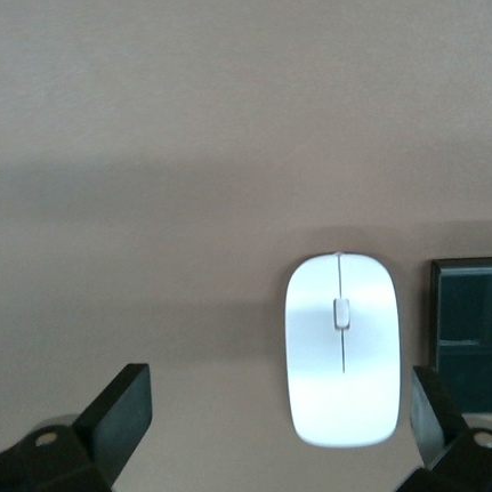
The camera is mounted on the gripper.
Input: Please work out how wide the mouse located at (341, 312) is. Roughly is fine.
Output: 6 cm
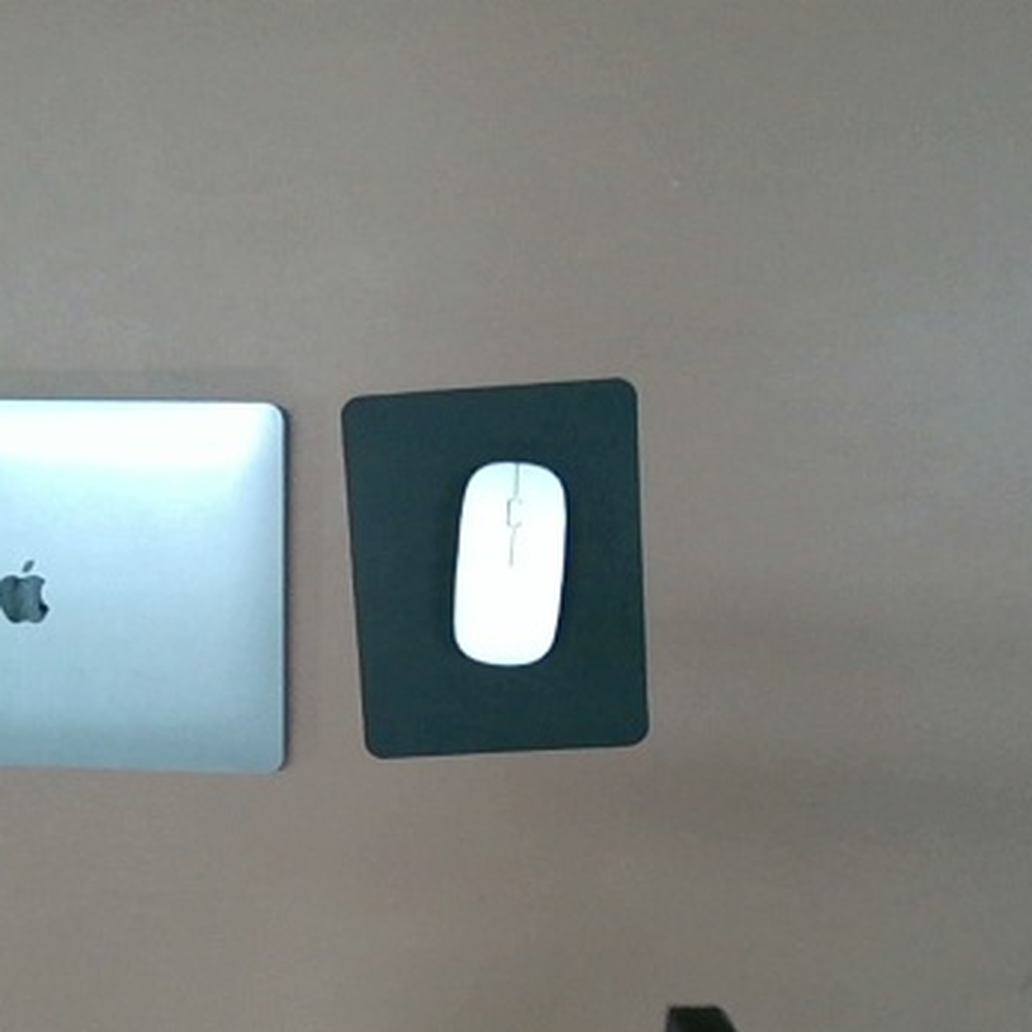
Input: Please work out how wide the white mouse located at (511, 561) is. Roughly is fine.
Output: 6 cm
